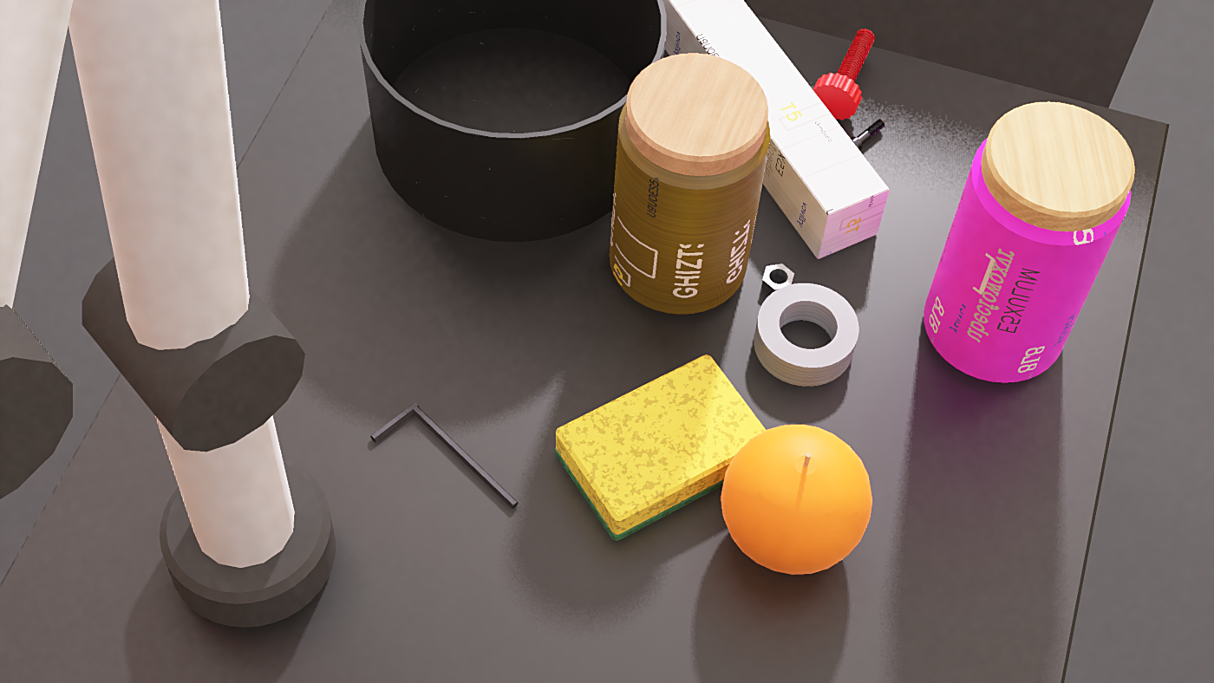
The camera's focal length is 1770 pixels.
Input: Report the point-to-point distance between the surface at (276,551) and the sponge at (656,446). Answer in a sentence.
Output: I'd say 7.8 in.
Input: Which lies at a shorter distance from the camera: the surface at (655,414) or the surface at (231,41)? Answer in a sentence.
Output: The surface at (655,414) is closer to the camera.
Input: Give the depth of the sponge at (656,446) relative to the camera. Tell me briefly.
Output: 35.8 in from the camera.
